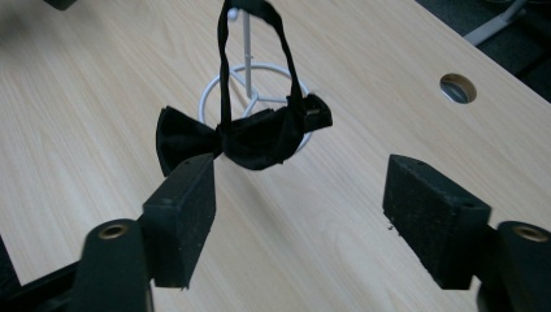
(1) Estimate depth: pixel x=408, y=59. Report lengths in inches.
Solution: About 15.1 inches.
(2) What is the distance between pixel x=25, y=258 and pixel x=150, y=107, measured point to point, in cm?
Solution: I'd say 18.6 centimeters.
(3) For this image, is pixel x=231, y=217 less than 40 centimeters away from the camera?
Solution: Yep.
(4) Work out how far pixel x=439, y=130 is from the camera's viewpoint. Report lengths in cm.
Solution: It's roughly 34.1 centimeters from the lens.
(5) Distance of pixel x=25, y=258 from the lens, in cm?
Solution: 25.7 centimeters from the camera.
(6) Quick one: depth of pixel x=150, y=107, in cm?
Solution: It's about 32.9 centimeters away.
